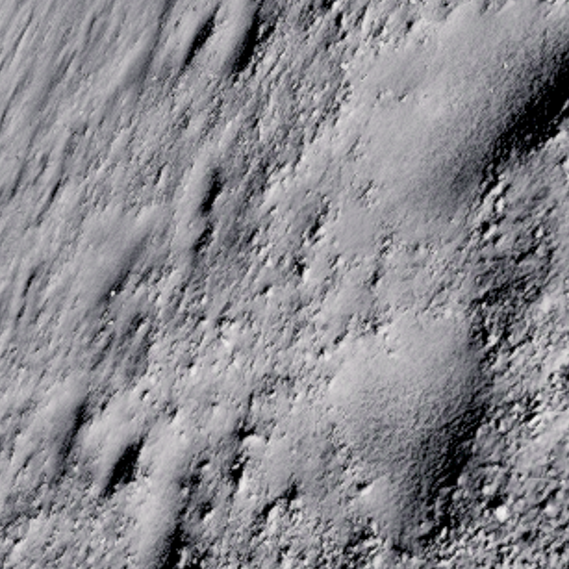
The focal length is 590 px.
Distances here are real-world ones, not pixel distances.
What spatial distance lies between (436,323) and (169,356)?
2473mm

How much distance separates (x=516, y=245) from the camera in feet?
8.75

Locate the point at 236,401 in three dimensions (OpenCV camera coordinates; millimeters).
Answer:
(-315, 773, 3867)

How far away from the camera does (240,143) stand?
483cm

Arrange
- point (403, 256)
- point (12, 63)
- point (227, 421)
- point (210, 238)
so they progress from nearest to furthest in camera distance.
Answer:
point (403, 256) → point (227, 421) → point (210, 238) → point (12, 63)

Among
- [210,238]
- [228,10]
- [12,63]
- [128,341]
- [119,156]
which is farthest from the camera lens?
[12,63]

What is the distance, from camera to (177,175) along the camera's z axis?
554 centimetres

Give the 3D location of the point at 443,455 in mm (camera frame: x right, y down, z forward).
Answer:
(715, 770, 2619)

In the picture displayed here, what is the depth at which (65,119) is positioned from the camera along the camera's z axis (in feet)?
28.8

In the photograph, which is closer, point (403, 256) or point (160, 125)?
point (403, 256)

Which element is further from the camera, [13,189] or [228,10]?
[13,189]

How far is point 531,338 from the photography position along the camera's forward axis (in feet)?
8.14

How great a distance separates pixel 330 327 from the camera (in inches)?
134

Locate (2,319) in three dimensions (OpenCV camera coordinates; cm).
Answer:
(-391, 51, 831)

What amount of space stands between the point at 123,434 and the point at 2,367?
3.68 meters

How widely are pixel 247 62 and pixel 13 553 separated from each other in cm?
516

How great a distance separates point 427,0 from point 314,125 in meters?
1.03

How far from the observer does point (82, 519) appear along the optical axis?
4958 millimetres

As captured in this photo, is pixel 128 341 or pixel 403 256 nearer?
pixel 403 256

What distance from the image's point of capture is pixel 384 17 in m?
3.90

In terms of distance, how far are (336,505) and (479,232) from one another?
5.05 feet

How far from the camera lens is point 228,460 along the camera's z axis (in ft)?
12.3

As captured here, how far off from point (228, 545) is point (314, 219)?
207cm
